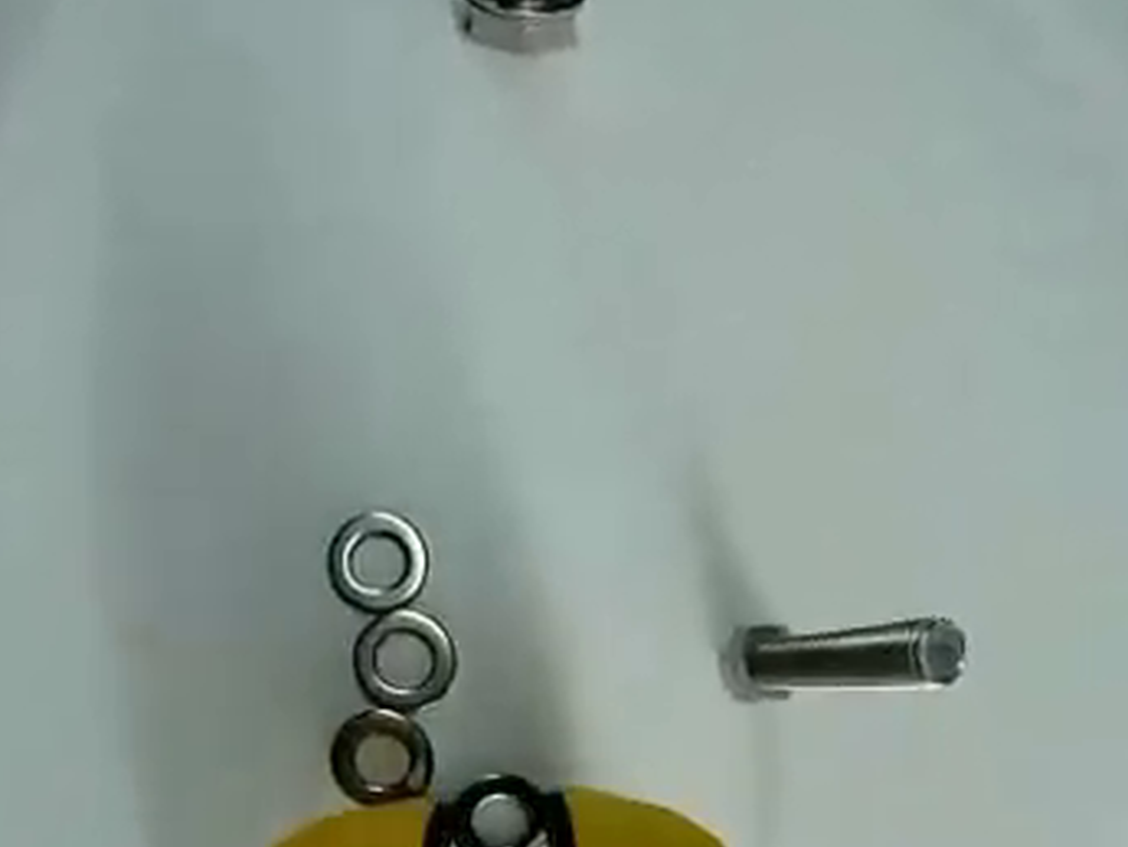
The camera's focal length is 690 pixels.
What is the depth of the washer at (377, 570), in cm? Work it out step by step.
True span ≈ 2.0 cm
Opposite edges: (377, 511), (377, 613)
Apparent span = 613 − 511 = 102 px
Depth = focal length × true span / apparent span = 690 × 2.0 / 102 = 13.5 cm
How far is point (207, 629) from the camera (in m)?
0.13
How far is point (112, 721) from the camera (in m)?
0.13
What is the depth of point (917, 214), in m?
0.17
